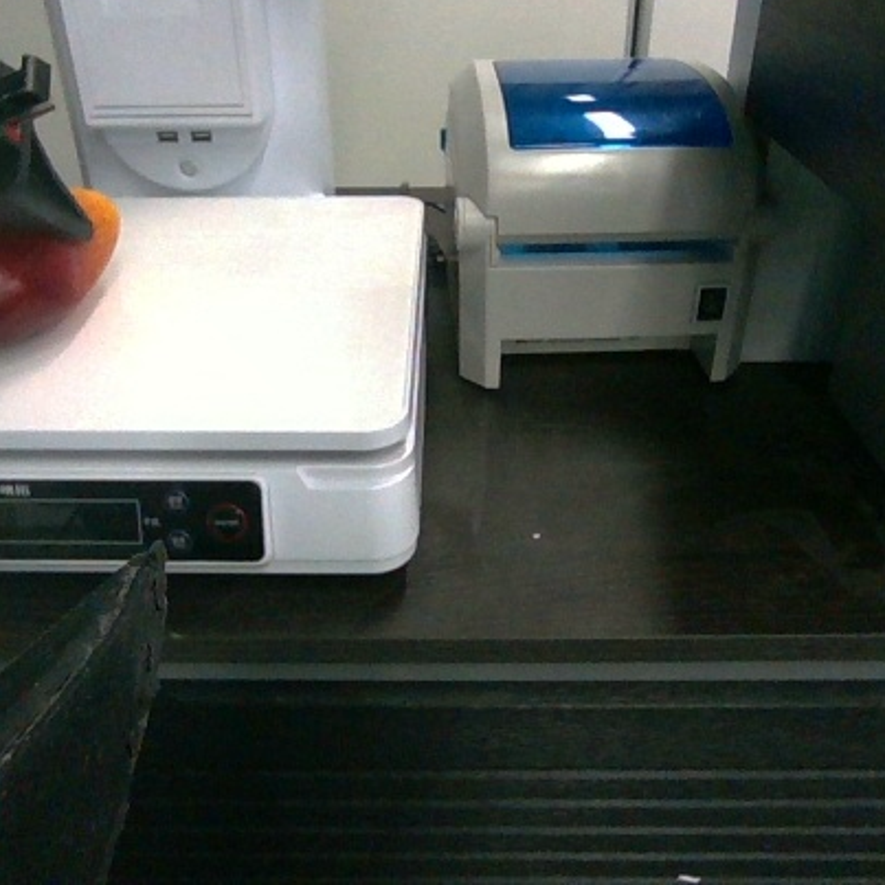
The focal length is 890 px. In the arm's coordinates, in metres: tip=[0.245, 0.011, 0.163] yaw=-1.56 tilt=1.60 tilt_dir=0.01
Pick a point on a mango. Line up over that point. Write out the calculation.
Mango: at (23, 275)
Going straight down, the gripper lands: below the image
Error right in the image ≈ -0.195 m
Error up in the image ≈ 0.280 m
Image right, in the arm's axes = (cos(yaw), sin(yaw)) = (cos(-1.56), sin(-1.56)) = (0.011, -1.000)
Image up, in the arm's axes = (-sin(yaw), cos(yaw)) = (1.000, 0.011)
Move = error right × image right + error up × image up = -0.195 × (0.011, -1.000) + 0.280 × (1.000, 0.011) = (0.278, 0.198) m
Target = tip + move = (0.245, 0.011) + (0.278, 0.198) = (0.523, 0.209) m
Length of the move = √(0.278² + 0.198²) = 0.341 m
Lined up already (within 0.02 m)? 0.341 ≥ 0.02, so no
